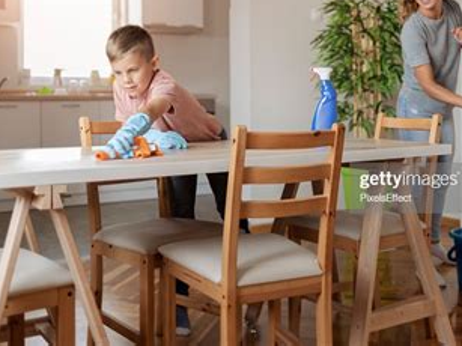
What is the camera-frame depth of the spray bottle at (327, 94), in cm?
224.8
